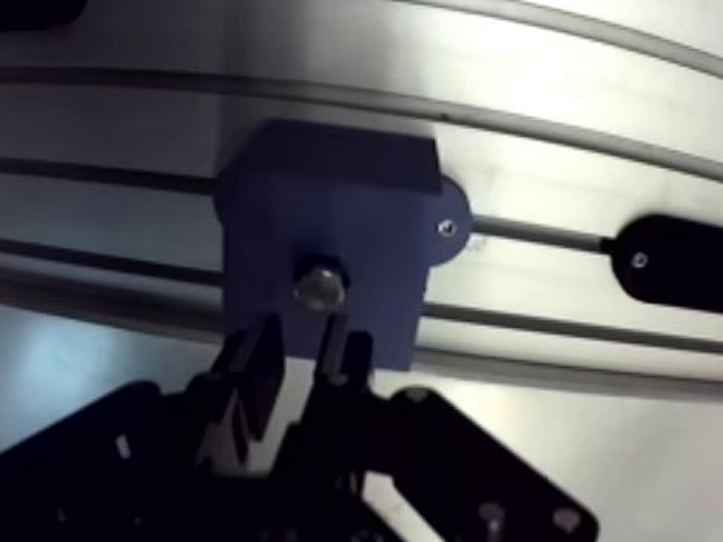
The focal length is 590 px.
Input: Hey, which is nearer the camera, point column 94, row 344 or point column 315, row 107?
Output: Point column 315, row 107
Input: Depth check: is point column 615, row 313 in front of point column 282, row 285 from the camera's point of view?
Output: No
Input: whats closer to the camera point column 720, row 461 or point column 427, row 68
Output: Point column 427, row 68
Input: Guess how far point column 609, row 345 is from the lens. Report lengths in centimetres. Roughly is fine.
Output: 30 centimeters
